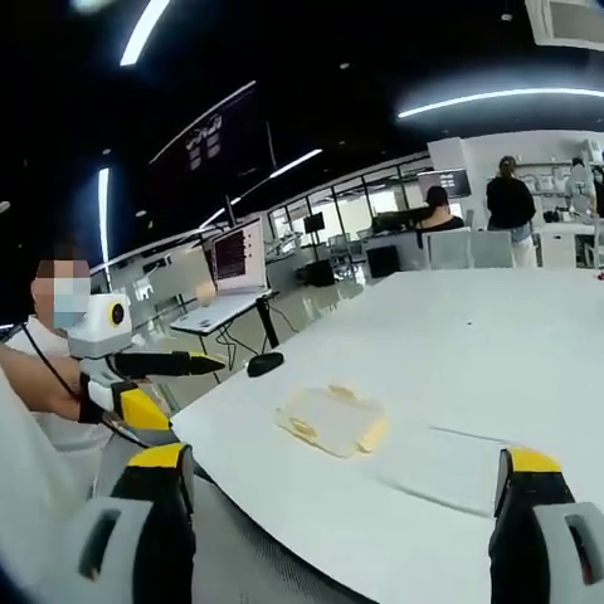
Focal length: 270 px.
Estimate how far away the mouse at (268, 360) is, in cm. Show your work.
True size ≈ 9.6 cm
Opposite edges: (247, 371), (281, 354)
Size in the image = sqrt((281 - 247)^2 + (371 - 354)^2) = 38 px
Distance = focal length * true size / size in the image = 270 * 9.6 / 38 = 68.2 cm
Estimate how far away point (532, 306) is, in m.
0.586
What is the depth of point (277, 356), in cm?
65.1
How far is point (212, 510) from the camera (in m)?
0.243
